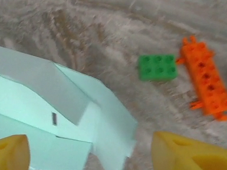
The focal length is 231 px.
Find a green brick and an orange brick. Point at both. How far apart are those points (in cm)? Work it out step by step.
Green brick: pixel (157, 66), depth ~ 30.9 cm
Orange brick: pixel (206, 77), depth ~ 30.6 cm
Difference in the image plane ~ 6.7 cm
Depth difference = 30.9 - 30.6 = 0.3 cm
Distance = sqrt(difference in the image plane**2 + depth difference**2) = sqrt(6.7**2 + 0.3**2) = 6.7 cm
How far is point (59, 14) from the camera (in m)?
0.362
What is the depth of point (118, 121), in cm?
17.3
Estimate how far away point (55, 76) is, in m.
0.173
